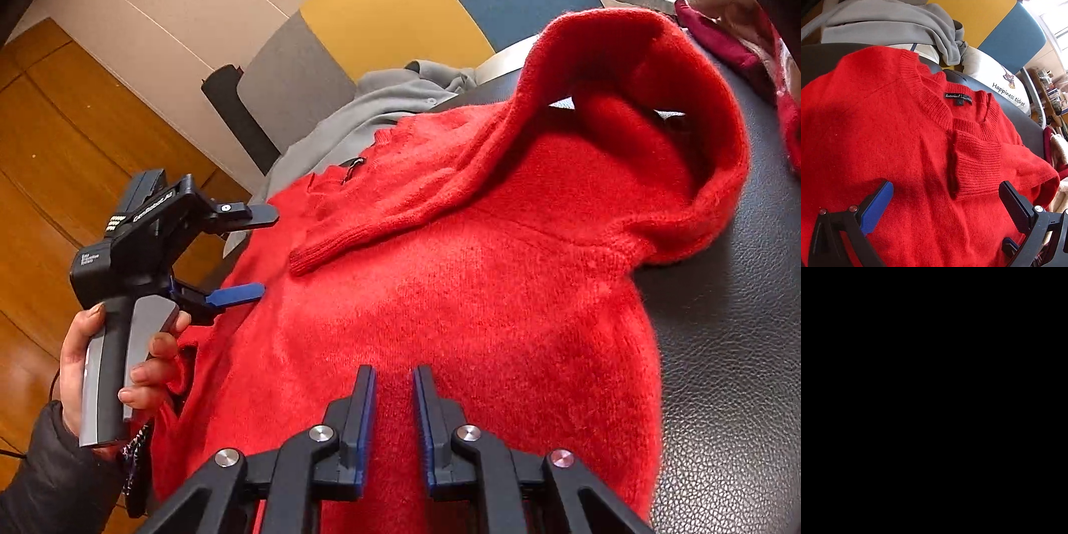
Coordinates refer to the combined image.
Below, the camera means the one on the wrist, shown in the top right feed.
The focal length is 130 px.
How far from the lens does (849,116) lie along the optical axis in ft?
0.359

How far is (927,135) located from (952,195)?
0.241 feet

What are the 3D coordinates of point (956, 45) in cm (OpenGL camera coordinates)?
(8.6, 39.2, -45.8)

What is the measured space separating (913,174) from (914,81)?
0.370ft

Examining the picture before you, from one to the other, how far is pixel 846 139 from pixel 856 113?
29 millimetres

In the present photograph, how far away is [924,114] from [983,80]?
0.445 metres

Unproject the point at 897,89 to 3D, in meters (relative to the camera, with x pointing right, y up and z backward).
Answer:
(-0.044, 0.052, -0.139)

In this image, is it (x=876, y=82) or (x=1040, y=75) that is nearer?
(x=876, y=82)

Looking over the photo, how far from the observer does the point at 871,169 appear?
10.7 centimetres

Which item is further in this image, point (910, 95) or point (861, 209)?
point (910, 95)

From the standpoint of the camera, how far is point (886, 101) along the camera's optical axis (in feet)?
0.428

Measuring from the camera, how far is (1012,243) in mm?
124

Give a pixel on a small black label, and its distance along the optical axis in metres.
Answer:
(958,96), 0.187 metres

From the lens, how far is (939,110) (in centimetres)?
15.6

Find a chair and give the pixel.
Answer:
(1011, 34)

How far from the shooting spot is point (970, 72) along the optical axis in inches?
18.94

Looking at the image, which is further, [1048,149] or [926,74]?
[1048,149]

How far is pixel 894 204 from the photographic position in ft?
0.342

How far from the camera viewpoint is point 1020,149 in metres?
0.215
